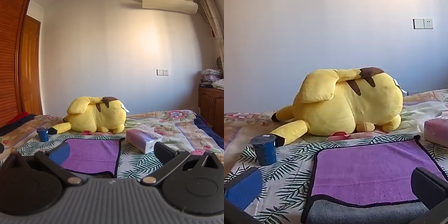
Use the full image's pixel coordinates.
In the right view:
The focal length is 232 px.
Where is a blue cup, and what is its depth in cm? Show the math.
Location: (264, 148)
Edge pixels: (262, 135), (264, 166)
Span in pixels = sqrt((264 - 262)^2 + (166 - 135)^2) = 31 px
True span: about 7.9 cm
Depth = focal length * true span / span in pixels = 232 * 7.9 / 31 = 59.1 cm
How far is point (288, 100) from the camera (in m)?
1.82
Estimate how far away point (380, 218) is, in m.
0.33
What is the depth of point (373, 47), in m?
1.70
